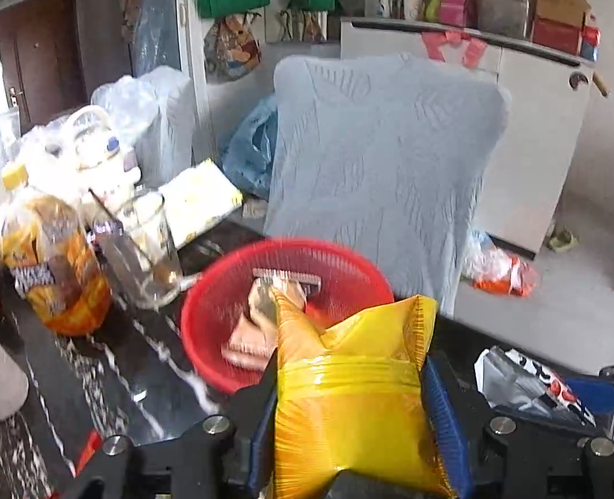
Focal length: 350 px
sensor-to-pixel <177, 242> distance (inches) ... 17.2
pixel <98, 282> depth estimate (inches) ... 13.6
pixel <254, 114> z-depth (inches) ... 64.3
depth to pixel <260, 438> (inches) ... 2.8
depth at pixel <353, 324> (inches) ... 3.8
pixel <146, 212> observed depth (inches) ... 14.3
